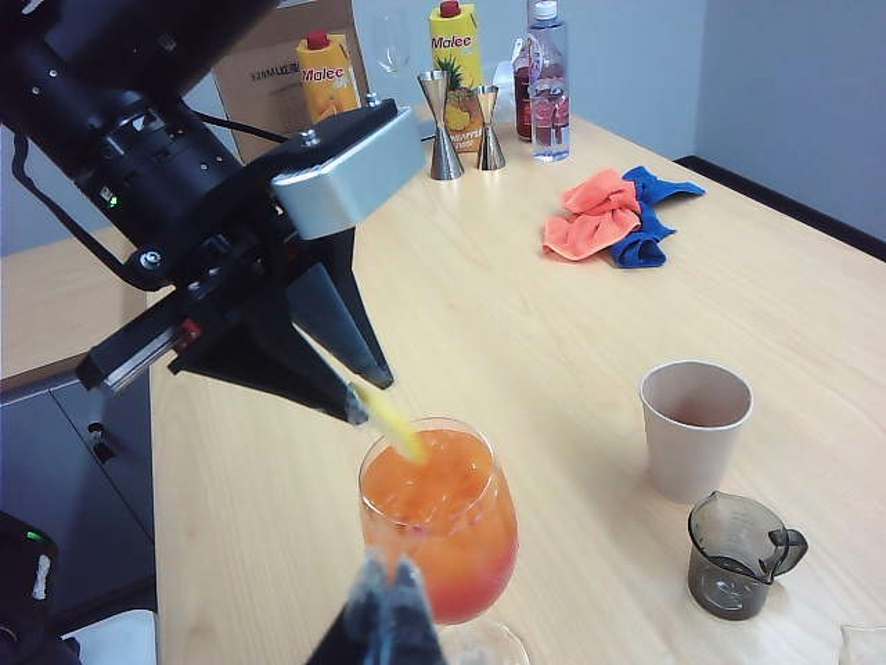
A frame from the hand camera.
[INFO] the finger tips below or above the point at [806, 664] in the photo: above
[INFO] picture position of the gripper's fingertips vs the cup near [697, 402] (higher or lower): lower
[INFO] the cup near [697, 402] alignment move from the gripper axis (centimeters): 19.4 right, 22.3 down
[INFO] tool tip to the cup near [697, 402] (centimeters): 44.4
